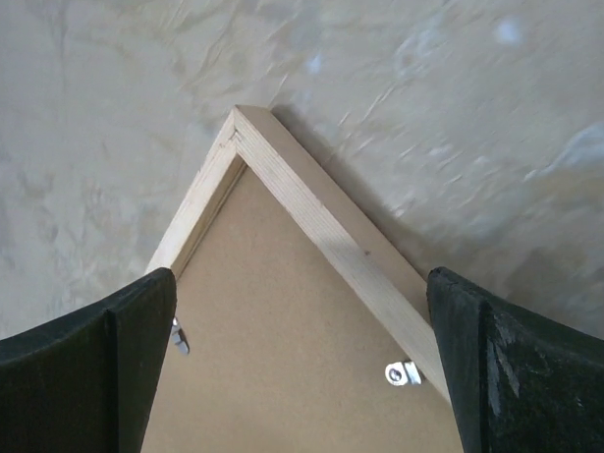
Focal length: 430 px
The surface at (442, 163) nearer to the lens than the surface at (596, 26)?
(a) No
(b) Yes
a
The surface at (414, 34) nearer to the lens than the surface at (557, 129)?
(a) No
(b) Yes
a
The surface at (25, 391) nearer to the lens than the surface at (481, 256)?
(a) No
(b) Yes
b
distance from the surface at (596, 26) to the surface at (414, 34)?
(a) 5.5 cm
(b) 3.9 cm
(c) 7.8 cm
(d) 11.1 cm
a
Estimate the distance that separates the surface at (481, 256) and the surface at (423, 341).
(a) 1.9 cm
(b) 6.6 cm
(c) 3.6 cm
(d) 12.1 cm
c
If I'm looking through this camera, how far away is the surface at (423, 341)?
(a) 14.7 cm
(b) 8.7 cm
(c) 42.0 cm
(d) 24.8 cm
a
